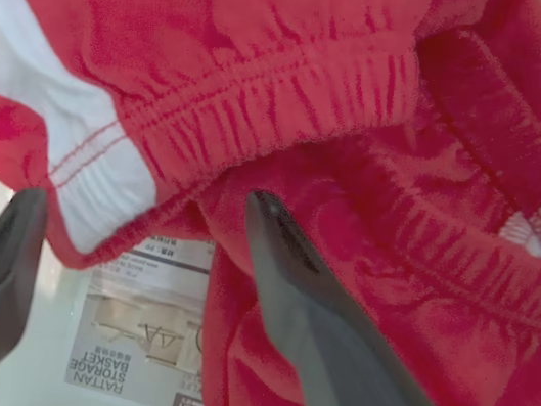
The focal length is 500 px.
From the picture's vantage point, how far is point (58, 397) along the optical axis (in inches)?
6.46

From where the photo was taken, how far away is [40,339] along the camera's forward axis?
0.532 feet

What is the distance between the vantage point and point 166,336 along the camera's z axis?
0.173 meters

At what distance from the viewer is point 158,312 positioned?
0.172 m

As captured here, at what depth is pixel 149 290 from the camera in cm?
17.1
